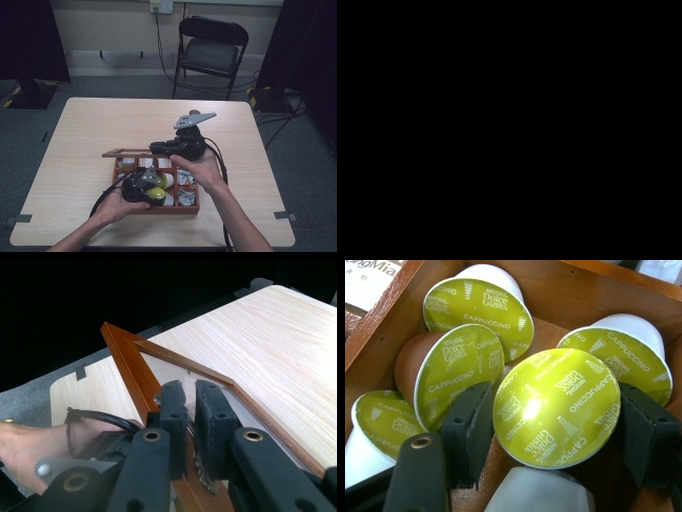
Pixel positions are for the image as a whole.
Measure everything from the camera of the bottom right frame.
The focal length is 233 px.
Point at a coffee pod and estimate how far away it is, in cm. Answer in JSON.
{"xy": [553, 407], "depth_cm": 7.6}
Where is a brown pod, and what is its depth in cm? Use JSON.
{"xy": [453, 373], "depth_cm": 9.3}
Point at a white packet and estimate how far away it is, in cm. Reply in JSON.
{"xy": [352, 277], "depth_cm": 10.9}
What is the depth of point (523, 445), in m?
0.08
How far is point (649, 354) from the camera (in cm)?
8.8
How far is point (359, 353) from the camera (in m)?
0.09
